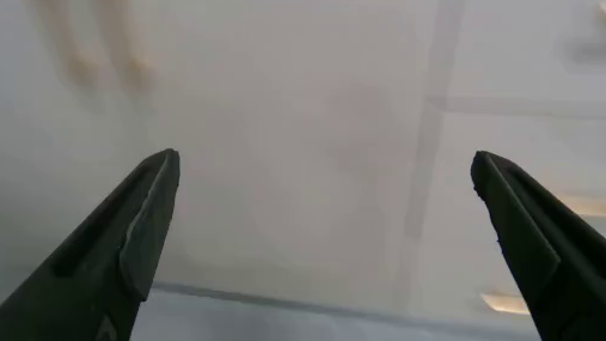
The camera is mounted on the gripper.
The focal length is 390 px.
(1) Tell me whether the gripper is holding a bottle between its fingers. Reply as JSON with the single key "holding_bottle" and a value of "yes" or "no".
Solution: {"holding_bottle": "no"}
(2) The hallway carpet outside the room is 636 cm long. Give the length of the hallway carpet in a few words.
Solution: 636 cm
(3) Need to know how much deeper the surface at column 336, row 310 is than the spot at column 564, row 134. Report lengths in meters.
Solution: Just about 0.334 meters.
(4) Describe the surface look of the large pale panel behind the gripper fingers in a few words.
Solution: plain, smooth and blurry
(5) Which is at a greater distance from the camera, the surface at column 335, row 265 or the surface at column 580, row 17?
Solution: That's the surface at column 335, row 265.
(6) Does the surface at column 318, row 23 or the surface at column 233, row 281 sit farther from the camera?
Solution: Looks like the surface at column 233, row 281.
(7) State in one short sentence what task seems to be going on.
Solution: An open, empty gripper seems to be moving near pale panels, but the exact task is unclear.
